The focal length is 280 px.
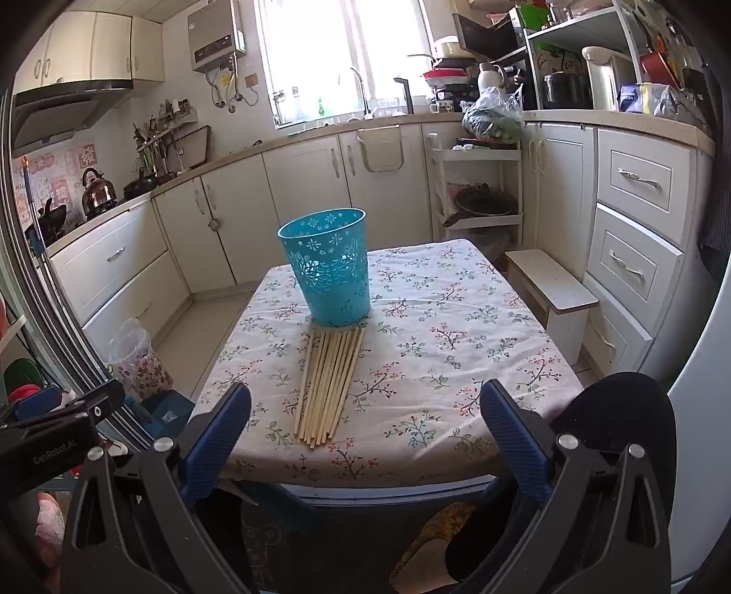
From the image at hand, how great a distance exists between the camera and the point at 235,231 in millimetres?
1313

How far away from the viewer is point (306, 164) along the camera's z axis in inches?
44.84

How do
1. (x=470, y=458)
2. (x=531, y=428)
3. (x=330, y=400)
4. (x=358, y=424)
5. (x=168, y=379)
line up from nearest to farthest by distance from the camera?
(x=531, y=428) → (x=470, y=458) → (x=358, y=424) → (x=330, y=400) → (x=168, y=379)

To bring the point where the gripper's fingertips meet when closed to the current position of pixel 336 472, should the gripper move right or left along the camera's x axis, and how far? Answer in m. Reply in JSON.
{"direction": "left", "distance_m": 0.030}

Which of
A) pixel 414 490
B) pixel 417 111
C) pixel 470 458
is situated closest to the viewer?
pixel 470 458

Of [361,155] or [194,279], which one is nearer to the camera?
[361,155]

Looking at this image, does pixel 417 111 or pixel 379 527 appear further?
pixel 417 111

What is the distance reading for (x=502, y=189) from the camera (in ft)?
3.674

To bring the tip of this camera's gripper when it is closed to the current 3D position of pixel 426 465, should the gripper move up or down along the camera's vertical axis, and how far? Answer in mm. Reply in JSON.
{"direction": "down", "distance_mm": 115}

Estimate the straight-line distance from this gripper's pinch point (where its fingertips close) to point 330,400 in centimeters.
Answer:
20.3

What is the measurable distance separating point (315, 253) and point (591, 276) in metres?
0.787

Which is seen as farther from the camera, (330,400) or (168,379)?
(168,379)

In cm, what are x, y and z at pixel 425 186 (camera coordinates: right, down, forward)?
(27.0, -54.7, 118.1)

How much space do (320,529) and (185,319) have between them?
140.2 cm

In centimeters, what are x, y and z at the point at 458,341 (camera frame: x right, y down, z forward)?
(12.4, 4.7, 36.4)

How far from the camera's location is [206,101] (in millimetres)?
1282

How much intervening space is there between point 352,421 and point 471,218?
959mm

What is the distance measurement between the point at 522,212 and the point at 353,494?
3.841 ft

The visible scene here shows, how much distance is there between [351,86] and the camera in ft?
4.458

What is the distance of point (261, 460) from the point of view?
25.5cm

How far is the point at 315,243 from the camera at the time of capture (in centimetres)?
35.3

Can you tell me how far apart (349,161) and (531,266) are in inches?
34.08

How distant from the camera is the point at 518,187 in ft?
3.171

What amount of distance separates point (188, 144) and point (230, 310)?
1202mm

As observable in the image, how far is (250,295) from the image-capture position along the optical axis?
148.8 cm

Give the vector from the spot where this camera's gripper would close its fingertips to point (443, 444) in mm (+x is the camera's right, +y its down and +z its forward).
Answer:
(74, 96, 111)

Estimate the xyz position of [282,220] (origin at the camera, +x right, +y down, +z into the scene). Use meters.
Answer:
(-0.408, -0.419, 1.290)
